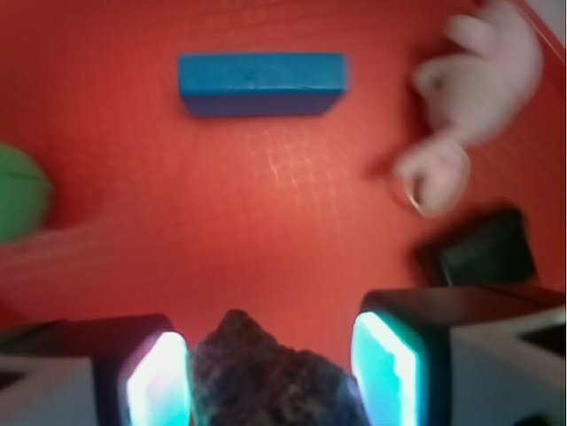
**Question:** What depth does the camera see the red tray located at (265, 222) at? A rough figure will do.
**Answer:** about 0.14 meters

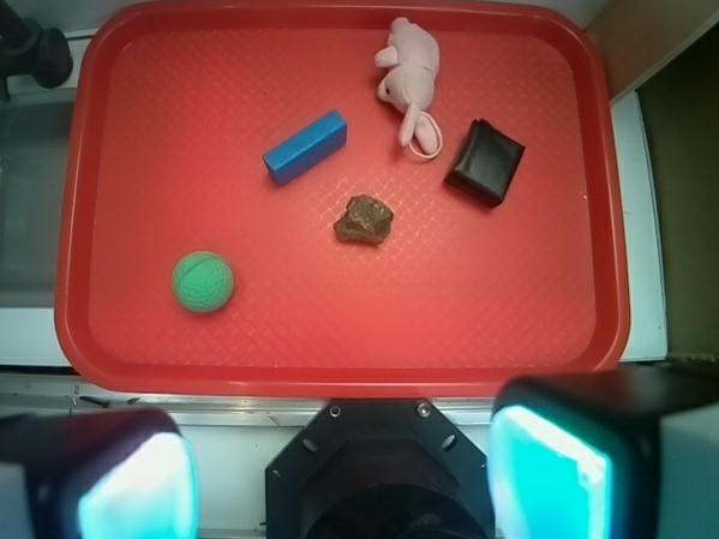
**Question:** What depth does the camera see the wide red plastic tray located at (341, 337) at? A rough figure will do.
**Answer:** about 0.28 meters

